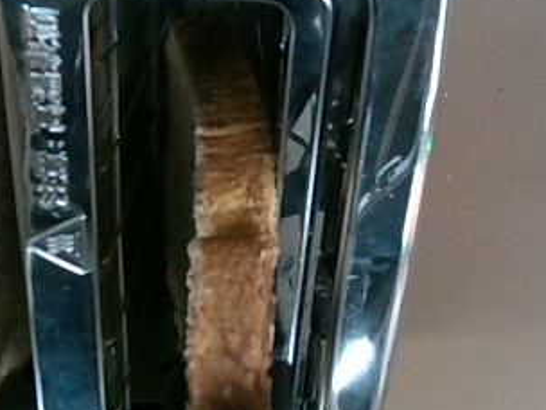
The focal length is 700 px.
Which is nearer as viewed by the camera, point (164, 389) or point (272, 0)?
point (272, 0)

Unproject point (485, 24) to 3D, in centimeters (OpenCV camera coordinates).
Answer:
(9.7, -8.2, 31.0)

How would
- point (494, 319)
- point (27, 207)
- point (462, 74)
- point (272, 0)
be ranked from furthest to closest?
point (494, 319) → point (462, 74) → point (27, 207) → point (272, 0)

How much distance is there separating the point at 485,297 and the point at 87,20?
324 millimetres

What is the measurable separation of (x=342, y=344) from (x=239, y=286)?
0.04 metres

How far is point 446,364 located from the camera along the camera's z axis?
419 millimetres

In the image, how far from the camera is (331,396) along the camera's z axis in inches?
6.69

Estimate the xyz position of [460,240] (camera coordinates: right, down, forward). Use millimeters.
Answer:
(100, 18, 372)

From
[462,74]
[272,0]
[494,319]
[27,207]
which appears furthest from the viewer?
[494,319]

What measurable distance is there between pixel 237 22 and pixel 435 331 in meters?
0.30

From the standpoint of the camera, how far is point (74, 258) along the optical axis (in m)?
0.15

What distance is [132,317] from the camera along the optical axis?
0.17 meters

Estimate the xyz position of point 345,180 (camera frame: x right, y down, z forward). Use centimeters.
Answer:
(1.4, -0.5, 13.8)

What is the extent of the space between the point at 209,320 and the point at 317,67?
0.164ft

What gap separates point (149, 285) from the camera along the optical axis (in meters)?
0.18

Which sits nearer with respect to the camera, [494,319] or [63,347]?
[63,347]

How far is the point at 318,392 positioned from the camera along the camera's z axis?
169 mm

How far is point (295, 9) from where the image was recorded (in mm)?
120

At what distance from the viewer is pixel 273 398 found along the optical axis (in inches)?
5.61

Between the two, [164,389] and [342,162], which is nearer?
[342,162]

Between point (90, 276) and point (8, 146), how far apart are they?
32mm

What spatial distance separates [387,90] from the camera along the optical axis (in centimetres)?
12.9

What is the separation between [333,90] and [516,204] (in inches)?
10.27
